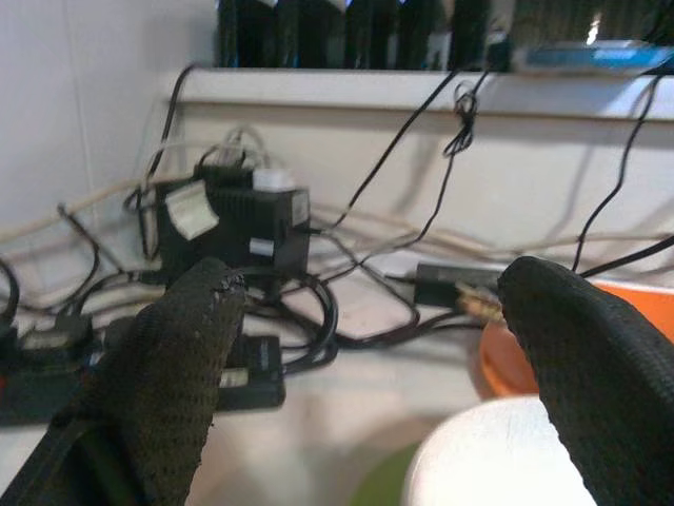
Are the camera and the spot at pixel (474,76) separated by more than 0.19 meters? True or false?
true
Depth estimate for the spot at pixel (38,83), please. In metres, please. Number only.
0.417
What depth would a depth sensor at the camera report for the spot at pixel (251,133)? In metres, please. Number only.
0.561
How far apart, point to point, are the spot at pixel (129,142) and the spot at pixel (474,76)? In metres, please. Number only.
0.406
